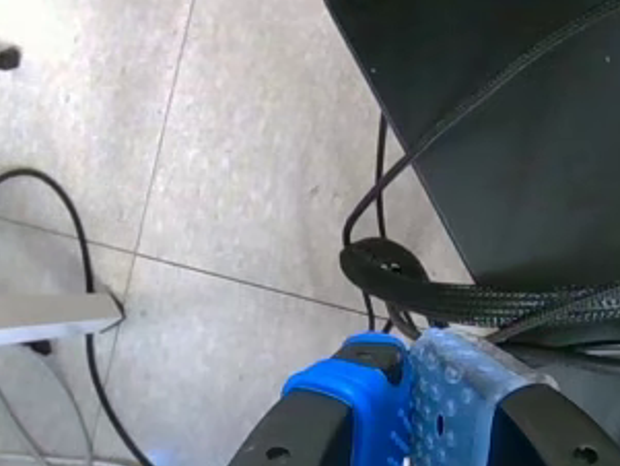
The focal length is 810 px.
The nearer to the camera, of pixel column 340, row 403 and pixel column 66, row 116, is pixel column 340, row 403.
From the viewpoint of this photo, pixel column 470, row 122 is 330 mm away.
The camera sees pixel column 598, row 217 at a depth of 318 mm.
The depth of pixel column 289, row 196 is 893 mm.
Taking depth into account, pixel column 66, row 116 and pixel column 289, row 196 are 272 mm apart.
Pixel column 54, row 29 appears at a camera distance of 950 mm.
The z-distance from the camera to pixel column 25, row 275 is 951 mm.
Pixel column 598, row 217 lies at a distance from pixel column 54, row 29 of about 778 mm.
